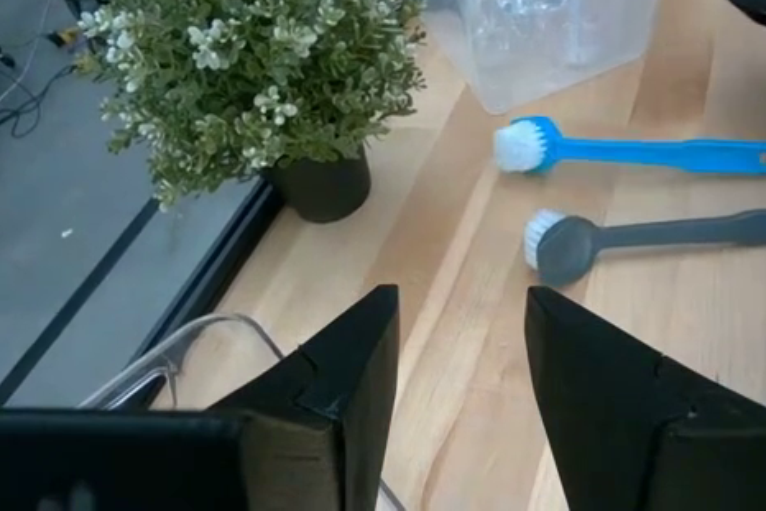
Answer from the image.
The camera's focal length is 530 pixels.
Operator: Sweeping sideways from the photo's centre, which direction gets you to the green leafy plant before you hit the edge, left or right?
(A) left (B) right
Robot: (A)
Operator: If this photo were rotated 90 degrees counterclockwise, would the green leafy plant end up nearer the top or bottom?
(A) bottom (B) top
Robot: (A)
